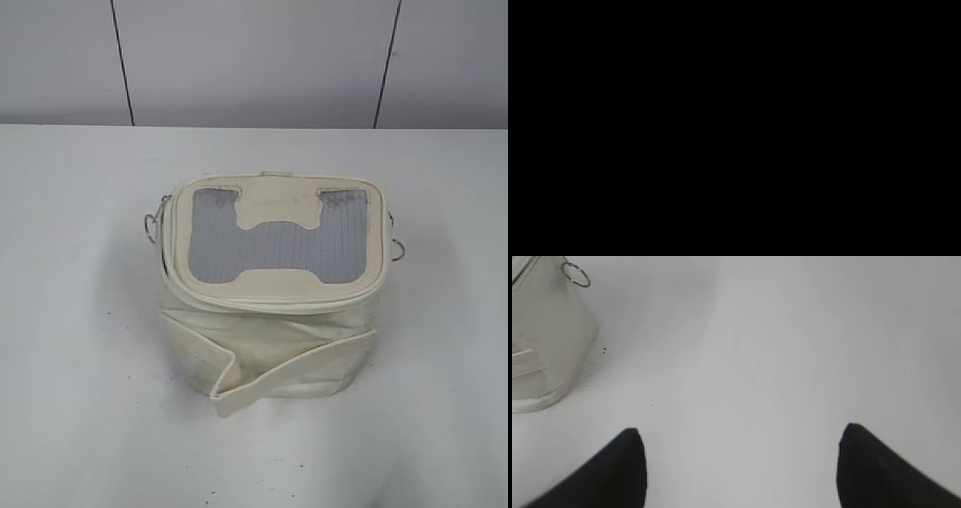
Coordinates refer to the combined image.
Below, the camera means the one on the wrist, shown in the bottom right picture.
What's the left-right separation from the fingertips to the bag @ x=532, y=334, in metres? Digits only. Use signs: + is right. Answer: -0.173
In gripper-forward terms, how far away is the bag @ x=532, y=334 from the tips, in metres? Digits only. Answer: 0.224
